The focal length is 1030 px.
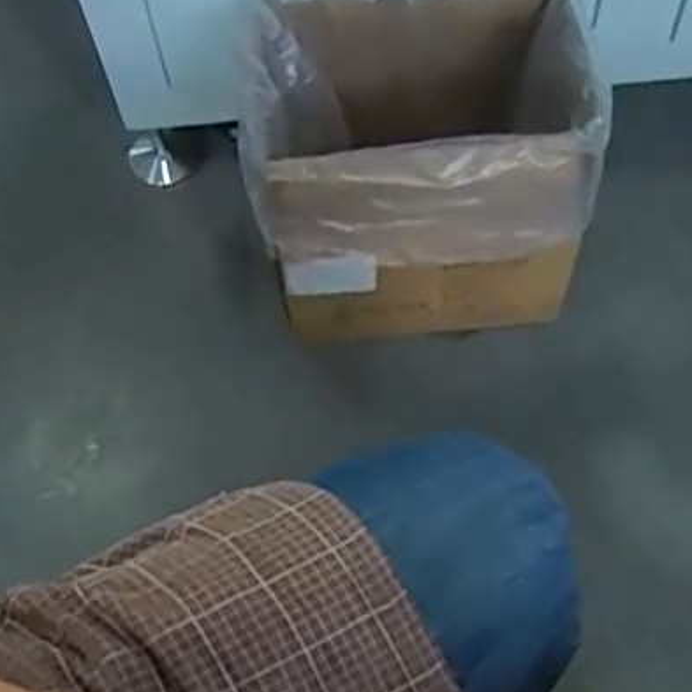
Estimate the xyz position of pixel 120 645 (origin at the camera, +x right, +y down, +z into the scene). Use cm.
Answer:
(-9.5, 12.5, 44.4)

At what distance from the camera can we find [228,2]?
1.17 metres

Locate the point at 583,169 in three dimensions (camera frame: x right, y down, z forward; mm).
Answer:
(233, -174, 997)

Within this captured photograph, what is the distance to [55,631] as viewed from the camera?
1.501 feet

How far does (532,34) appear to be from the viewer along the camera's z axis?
1.15 meters

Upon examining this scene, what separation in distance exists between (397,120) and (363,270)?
0.837 feet

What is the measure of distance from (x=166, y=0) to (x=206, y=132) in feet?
0.70

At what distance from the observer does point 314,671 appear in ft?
1.47

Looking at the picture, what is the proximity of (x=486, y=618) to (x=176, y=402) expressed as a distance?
1.06m

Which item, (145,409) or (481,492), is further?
(145,409)

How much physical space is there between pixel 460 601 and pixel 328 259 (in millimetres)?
654

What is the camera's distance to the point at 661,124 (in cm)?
136.4

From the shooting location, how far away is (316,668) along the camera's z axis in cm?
44.7

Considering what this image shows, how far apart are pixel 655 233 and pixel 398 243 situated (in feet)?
1.81

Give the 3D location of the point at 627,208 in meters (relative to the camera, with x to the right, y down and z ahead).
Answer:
(0.400, -0.196, 1.444)

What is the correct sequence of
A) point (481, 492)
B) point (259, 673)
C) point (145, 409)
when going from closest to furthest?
point (259, 673) → point (481, 492) → point (145, 409)

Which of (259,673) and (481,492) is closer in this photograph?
(259,673)

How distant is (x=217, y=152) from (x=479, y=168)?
0.48 metres

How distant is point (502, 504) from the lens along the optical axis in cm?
50.1

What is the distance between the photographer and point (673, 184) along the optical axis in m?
1.42

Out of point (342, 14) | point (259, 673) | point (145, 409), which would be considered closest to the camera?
point (259, 673)

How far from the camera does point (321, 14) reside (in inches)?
44.04
